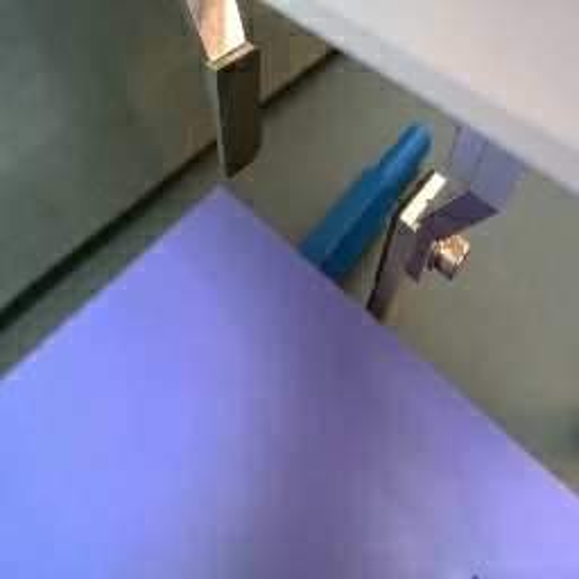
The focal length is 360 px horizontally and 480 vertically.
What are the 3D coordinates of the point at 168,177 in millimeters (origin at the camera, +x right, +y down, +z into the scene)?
(-64, -48, 197)

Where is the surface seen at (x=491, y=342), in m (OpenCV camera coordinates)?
(0.088, 0.016, 0.147)

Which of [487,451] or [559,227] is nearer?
[487,451]

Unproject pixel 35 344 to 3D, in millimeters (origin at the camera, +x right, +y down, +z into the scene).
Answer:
(-111, 18, 157)

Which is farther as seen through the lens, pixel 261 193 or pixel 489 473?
pixel 261 193

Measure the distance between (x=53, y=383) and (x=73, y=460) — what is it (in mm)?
17

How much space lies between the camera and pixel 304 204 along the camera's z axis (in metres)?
0.192

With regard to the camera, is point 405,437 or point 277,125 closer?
point 405,437

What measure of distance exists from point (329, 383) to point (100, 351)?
2.26 inches

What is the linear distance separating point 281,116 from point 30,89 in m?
0.137

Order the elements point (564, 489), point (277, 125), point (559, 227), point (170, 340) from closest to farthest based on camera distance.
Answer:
1. point (564, 489)
2. point (170, 340)
3. point (559, 227)
4. point (277, 125)

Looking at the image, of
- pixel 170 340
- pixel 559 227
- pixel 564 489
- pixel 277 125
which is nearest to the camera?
pixel 564 489

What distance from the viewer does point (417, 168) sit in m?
0.202

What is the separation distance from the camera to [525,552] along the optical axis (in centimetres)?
6.5

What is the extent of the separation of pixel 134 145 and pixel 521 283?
0.197 m

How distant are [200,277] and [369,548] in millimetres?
65

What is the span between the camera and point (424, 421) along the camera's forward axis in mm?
77

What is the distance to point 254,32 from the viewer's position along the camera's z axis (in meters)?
0.223

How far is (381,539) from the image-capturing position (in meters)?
0.067

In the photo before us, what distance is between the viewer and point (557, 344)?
14.6 centimetres

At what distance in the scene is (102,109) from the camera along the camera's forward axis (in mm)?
178

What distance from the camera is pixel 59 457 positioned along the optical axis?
0.252 feet
